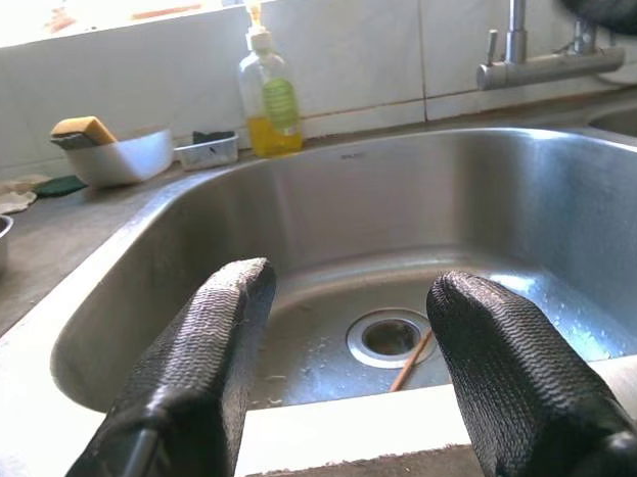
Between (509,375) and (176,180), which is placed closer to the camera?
(509,375)

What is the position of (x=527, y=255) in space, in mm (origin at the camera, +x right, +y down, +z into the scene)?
(251, 21, 497)

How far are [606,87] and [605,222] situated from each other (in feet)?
1.012

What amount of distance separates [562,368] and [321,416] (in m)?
0.089

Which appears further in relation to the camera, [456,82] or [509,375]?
[456,82]

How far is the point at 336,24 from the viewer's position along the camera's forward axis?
539mm

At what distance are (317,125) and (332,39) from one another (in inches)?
4.43

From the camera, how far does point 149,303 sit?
1.072ft

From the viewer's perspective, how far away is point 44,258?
326 millimetres

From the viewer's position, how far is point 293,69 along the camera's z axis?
1.832ft

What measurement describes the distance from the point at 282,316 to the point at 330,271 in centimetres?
9.4

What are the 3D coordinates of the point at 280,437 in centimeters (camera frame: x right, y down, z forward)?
(-1.2, 6.1, 12.8)

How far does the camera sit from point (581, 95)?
579mm

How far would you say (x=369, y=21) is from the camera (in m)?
0.539

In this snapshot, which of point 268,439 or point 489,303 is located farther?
point 268,439

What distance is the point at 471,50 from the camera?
0.555 metres

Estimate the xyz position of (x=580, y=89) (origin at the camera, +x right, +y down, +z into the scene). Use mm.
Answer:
(369, -211, 578)

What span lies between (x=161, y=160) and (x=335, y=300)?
0.937ft

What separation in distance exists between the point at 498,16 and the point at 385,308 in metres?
0.411

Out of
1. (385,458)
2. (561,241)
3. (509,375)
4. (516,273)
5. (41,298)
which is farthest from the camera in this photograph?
(516,273)

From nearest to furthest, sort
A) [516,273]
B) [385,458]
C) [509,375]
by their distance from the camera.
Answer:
1. [509,375]
2. [385,458]
3. [516,273]

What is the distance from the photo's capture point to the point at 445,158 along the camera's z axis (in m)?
0.532

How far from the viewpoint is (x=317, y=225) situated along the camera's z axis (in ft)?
1.865
